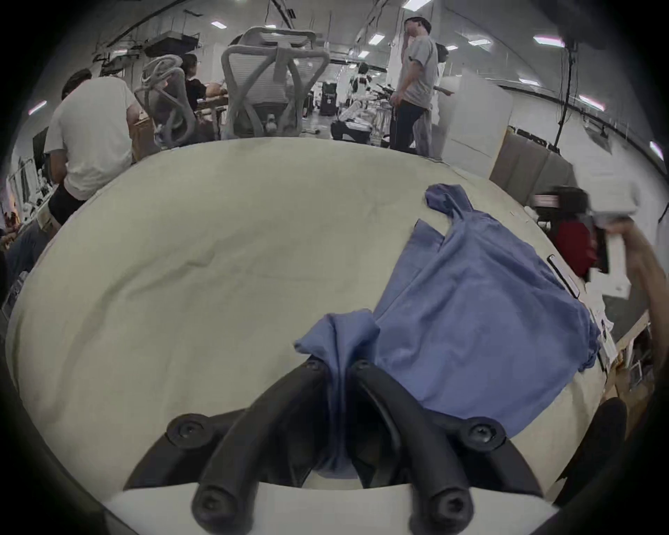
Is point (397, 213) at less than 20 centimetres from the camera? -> no
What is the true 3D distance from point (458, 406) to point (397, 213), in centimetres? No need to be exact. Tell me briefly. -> About 30 centimetres, straight-line.
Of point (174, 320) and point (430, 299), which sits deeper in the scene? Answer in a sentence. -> Point (430, 299), it's more distant.
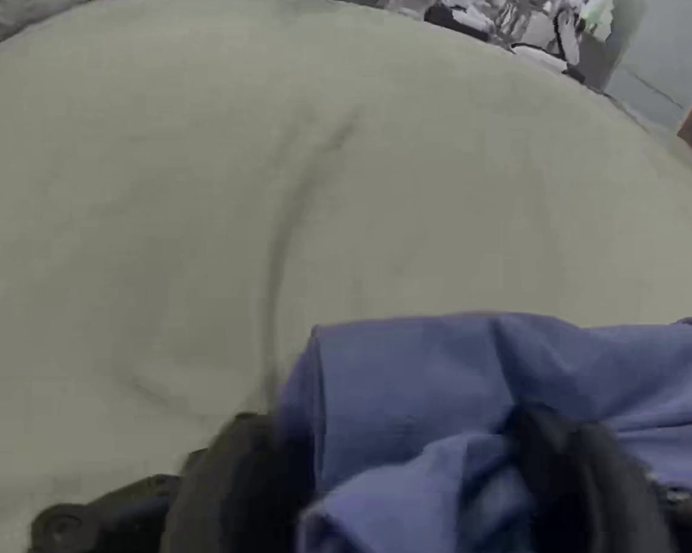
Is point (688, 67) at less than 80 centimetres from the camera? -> no
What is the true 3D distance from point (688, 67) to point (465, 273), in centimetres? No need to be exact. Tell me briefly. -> About 364 centimetres, straight-line.
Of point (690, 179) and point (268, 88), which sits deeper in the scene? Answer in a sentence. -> Point (690, 179), it's more distant.
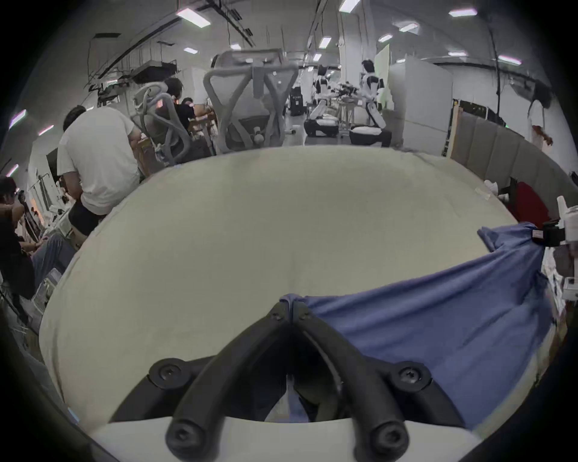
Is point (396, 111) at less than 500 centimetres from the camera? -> yes
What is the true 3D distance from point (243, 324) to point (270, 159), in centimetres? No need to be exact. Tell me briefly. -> About 62 centimetres, straight-line.
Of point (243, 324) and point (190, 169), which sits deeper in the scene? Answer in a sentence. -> Point (190, 169), it's more distant.
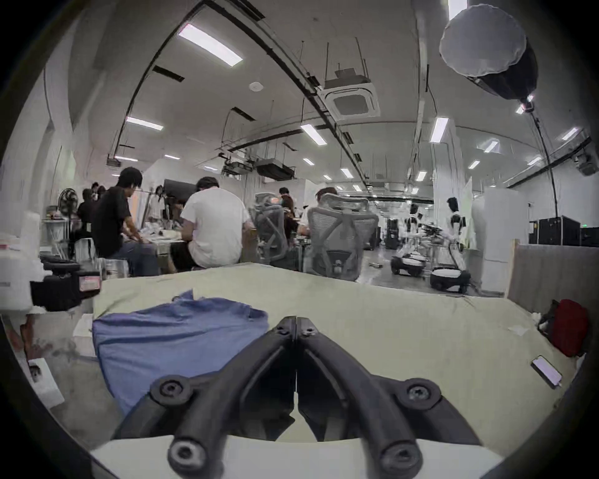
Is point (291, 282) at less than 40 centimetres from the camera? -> no
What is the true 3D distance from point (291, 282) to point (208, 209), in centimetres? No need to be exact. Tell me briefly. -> About 82 centimetres, straight-line.
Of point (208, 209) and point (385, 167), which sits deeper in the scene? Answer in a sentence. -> Point (385, 167), it's more distant.
